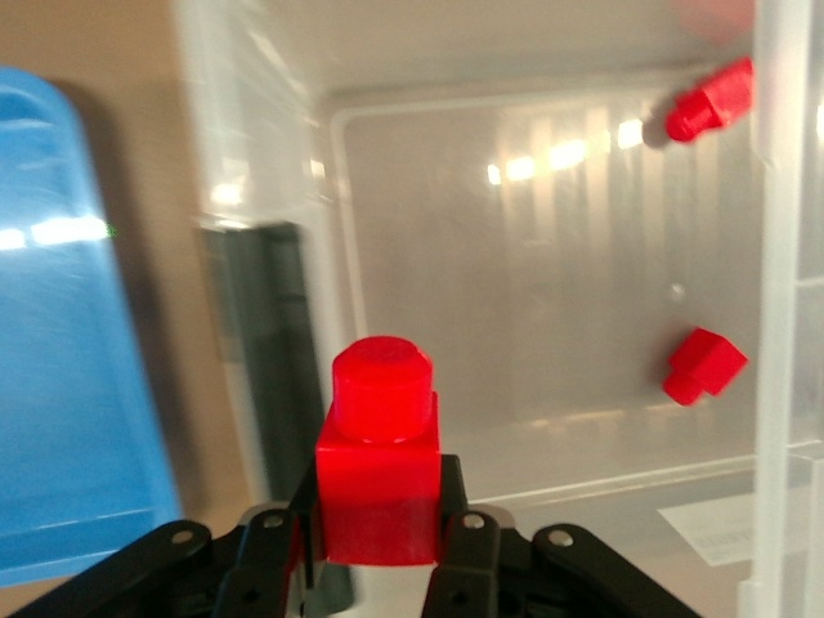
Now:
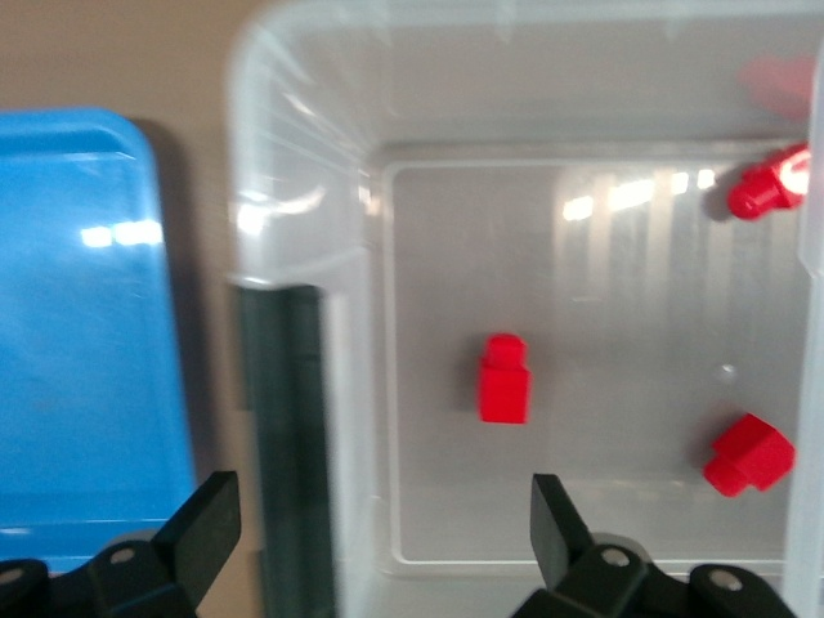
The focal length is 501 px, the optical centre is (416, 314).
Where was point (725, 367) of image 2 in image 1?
[673, 287]
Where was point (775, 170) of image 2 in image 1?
[707, 92]
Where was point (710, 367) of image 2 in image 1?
[658, 288]
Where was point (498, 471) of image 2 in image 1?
[474, 412]
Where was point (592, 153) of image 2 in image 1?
[535, 90]
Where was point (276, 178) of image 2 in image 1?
[240, 113]
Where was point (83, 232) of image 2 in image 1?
[8, 213]
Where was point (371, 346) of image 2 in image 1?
[337, 303]
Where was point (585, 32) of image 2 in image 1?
out of view
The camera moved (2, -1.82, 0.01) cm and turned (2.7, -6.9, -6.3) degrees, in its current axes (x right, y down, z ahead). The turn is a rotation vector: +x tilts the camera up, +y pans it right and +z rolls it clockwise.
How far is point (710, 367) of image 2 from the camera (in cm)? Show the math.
Same point in image 1: (658, 288)
Lens distortion: small
Corrected for the turn = (658, 288) rotated by (-2.7, 6.9, 6.3) degrees = (737, 343)
Shift in x = 737 - 710 = 27 px
Pixels from centre = 737 - 416 = 321 px
Depth = (focal length * move right - pixels from centre * move ahead) / shift = (501 * 2 - 321 * 0.01) / 27 = (1002 - 3.21) / 27 = 998.79 / 27 = 37.0 cm
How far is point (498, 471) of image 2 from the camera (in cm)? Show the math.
Same point in image 1: (474, 412)
Lens distortion: small
Corrected for the turn = (474, 412) rotated by (-2.7, 6.9, 6.3) degrees = (524, 448)
Shift in x = 524 - 498 = 26 px
Pixels from centre = 524 - 416 = 108 px
Depth = (focal length * move right - pixels from centre * move ahead) / shift = (501 * 2 - 108 * 0.01) / 26 = (1002 - 1.08) / 26 = 1000.92 / 26 = 38.5 cm
